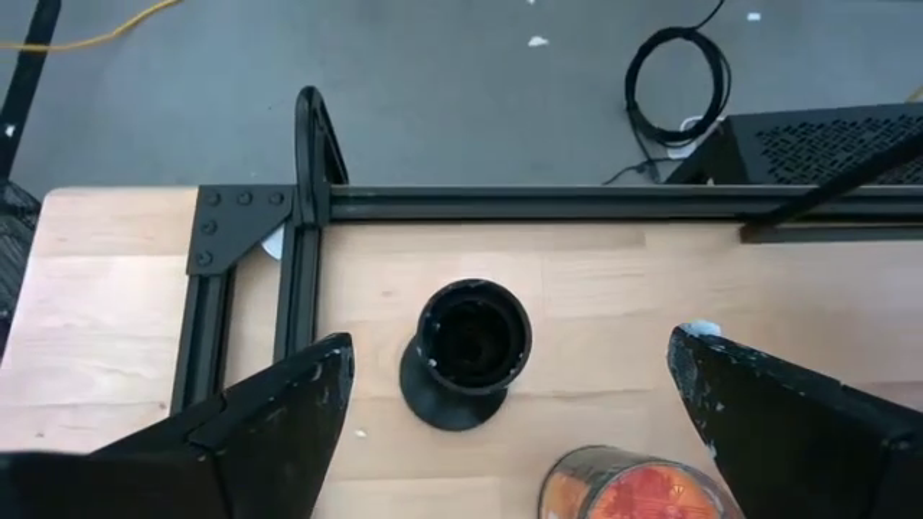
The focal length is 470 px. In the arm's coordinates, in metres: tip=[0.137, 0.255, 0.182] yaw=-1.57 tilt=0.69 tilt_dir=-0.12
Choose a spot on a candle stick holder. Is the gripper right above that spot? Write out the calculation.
Candle stick holder: pixel (465, 351)
Where the gripper would land: (488, 364)
Error right in the image ~ -0.006 m
Error up in the image ~ 0.007 m
Image right, in the arm's axes = (cos(yaw), sin(yaw)) = (cos(-1.57), sin(-1.57)) = (0.001, -1.000)
Image up, in the arm's axes = (-sin(yaw), cos(yaw)) = (1.000, 0.001)
Move = error right * image right + error up * image up = -0.006 * (0.001, -1.000) + 0.007 * (1.000, 0.001) = (0.007, 0.006) m
Target = tip + move = (0.137, 0.255) + (0.007, 0.006) = (0.144, 0.261) m
Length of the move = sqrt(0.007**2 + 0.006**2) = 0.009 m
Lined up (within 0.02 m)? 0.009 < 0.02, so yes
